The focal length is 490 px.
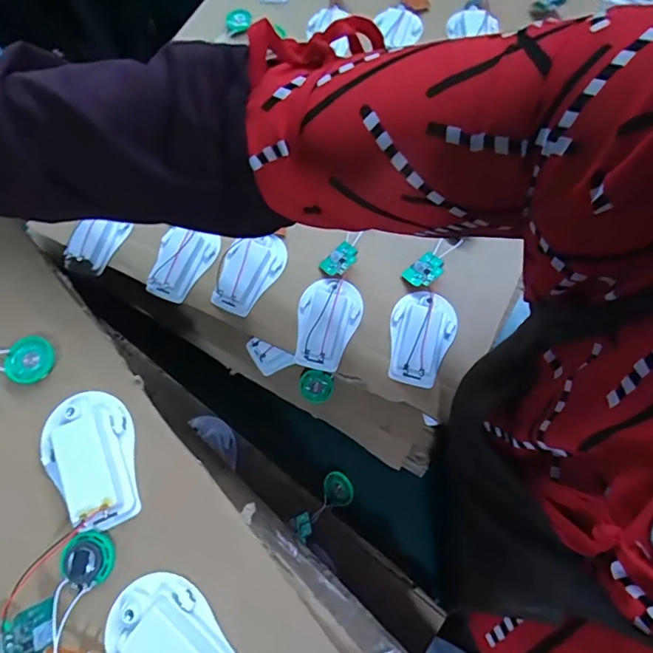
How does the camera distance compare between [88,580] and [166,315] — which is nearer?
[88,580]

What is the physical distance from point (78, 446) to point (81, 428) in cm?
1.0

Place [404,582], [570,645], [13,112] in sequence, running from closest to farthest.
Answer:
[570,645]
[13,112]
[404,582]

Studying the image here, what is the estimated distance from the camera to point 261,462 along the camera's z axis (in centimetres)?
41.4

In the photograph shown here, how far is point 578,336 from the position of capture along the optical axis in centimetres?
24.2

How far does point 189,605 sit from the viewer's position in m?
0.260

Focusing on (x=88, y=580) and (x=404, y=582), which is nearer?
(x=88, y=580)

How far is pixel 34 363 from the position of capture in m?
0.303

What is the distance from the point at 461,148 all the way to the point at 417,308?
203 mm

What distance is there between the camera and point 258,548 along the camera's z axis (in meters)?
0.273

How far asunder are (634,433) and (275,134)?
0.204m

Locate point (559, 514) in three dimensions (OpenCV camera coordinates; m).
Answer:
(0.110, 0.089, 0.232)

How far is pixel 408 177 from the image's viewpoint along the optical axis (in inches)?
8.78

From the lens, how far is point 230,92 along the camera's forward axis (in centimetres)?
23.8

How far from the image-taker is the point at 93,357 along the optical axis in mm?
313

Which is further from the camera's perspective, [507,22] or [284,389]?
[507,22]

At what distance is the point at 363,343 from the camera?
0.410 m

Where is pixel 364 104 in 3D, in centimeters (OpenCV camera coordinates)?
(1.7, -9.8, 21.8)

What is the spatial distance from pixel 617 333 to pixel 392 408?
209mm

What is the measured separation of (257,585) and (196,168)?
0.743 feet

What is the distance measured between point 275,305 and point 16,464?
0.724ft

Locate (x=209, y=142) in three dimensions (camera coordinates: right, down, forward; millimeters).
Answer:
(-59, -92, 246)

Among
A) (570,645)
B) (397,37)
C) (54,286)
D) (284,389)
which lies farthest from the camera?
(397,37)
